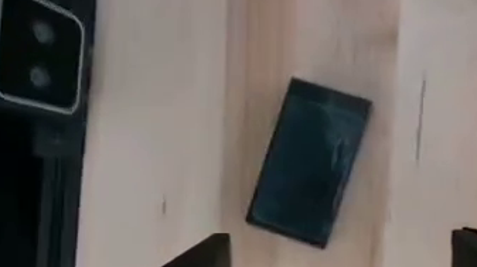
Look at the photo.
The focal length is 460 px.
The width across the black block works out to 34 mm.
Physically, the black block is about 60 mm in length.
